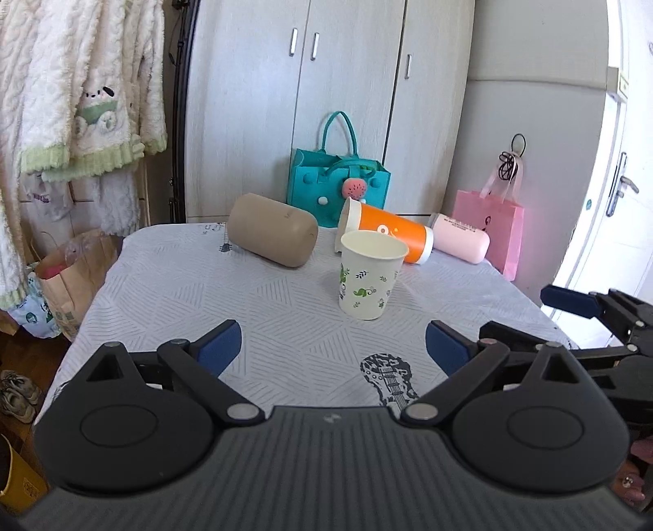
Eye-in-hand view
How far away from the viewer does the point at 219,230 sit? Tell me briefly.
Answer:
The distance between the lens and the point at 219,230 is 456 millimeters.
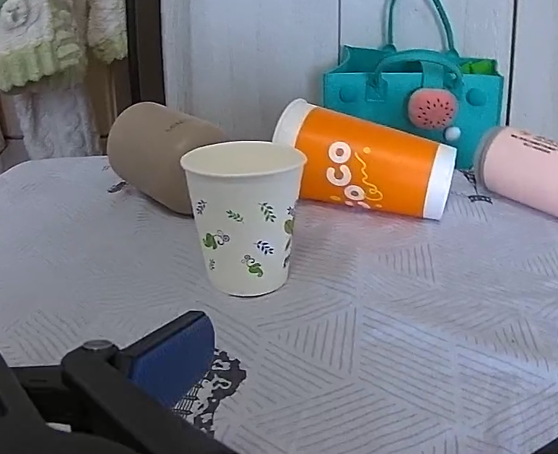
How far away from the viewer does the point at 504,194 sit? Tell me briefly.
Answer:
The distance between the lens and the point at 504,194 is 433 millimeters.
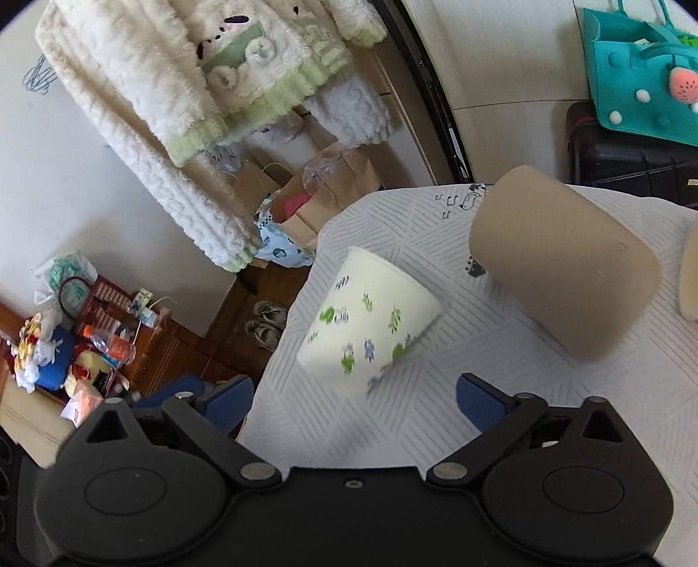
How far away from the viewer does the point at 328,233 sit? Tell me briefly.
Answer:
The distance between the lens and the point at 328,233 is 315 millimeters.
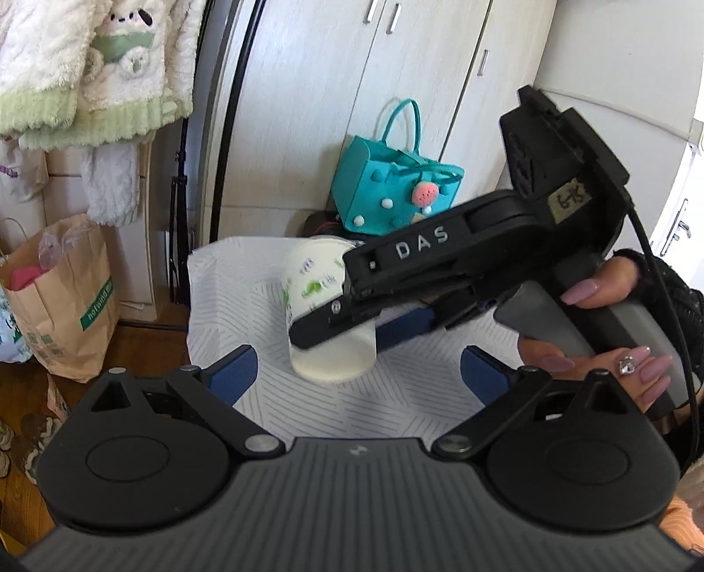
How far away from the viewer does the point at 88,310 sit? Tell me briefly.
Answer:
The distance between the lens and the point at 88,310 is 573 millimeters.
